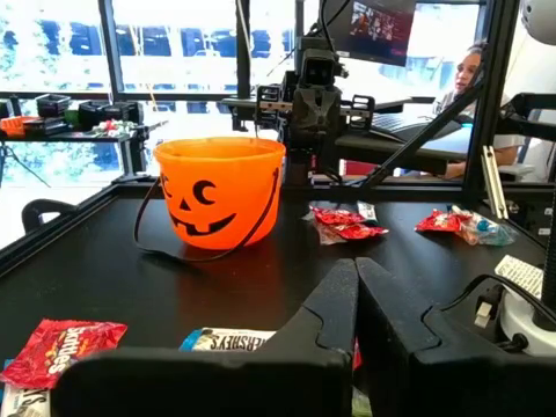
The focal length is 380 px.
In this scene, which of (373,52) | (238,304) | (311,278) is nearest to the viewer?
(238,304)

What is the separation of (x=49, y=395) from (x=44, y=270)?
1.710 feet

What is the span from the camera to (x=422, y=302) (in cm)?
7.3

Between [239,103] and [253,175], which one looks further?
[239,103]

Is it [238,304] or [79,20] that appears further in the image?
[79,20]

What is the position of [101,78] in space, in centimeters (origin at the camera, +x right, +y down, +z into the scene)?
(-157.2, -116.6, 347.7)

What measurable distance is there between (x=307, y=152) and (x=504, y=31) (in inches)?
16.09

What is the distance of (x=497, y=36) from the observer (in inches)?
24.96

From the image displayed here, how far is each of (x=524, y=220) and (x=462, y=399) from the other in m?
0.865

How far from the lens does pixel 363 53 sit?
3.631ft

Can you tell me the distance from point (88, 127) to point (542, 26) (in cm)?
229.5

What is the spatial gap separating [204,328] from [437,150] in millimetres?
748

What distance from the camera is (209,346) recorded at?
1.077ft

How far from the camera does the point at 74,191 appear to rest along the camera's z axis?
354.5 cm

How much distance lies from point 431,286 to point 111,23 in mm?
3704

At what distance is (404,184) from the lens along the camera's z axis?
2.581 ft

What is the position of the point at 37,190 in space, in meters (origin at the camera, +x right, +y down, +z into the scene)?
(-2.183, -0.163, 3.575)

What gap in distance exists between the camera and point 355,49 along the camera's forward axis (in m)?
1.070

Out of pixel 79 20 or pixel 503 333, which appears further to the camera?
pixel 79 20

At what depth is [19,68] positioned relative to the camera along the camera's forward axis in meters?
3.391

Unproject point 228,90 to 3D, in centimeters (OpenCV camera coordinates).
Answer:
(-45.0, -109.3, 354.0)

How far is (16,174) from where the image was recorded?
3.609m

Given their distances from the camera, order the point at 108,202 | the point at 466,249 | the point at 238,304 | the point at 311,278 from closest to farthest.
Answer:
the point at 238,304 < the point at 311,278 < the point at 466,249 < the point at 108,202
